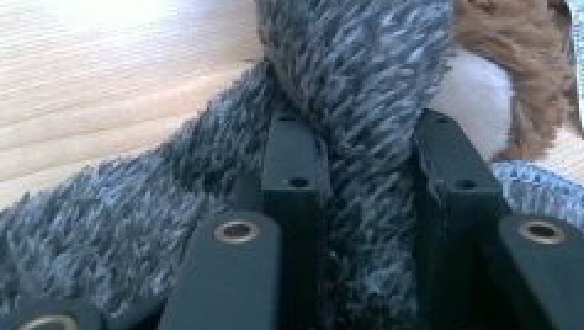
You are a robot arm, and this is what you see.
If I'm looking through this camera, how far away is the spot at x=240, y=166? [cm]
11.8cm

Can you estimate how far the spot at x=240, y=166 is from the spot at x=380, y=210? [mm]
36mm

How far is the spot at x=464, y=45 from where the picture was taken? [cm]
17.7cm

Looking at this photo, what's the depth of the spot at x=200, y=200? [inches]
4.6in

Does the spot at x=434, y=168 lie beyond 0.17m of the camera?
nope

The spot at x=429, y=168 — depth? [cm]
8.9cm

